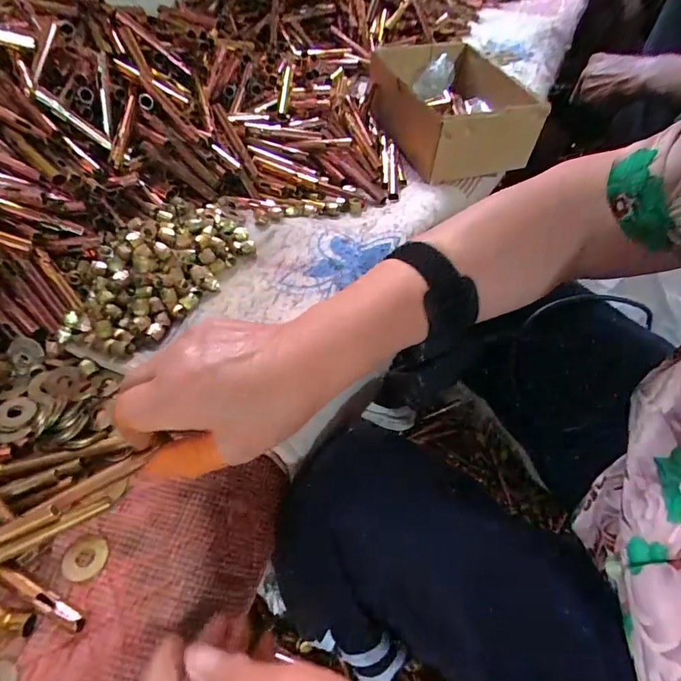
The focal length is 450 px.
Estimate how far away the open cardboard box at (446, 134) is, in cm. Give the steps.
Endpoints: (371, 112), (549, 112)
True size ≈ 21.6 cm
Apparent size = 549 - 371 = 178 px
Distance = focal length × true size / apparent size = 450 × 21.6 / 178 = 54.6 cm
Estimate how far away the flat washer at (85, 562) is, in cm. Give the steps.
Endpoints: (62, 559), (108, 559)
True size ≈ 2.7 cm
Apparent size = 108 - 62 = 46 px
Distance = focal length × true size / apparent size = 450 × 2.7 / 46 = 26.4 cm
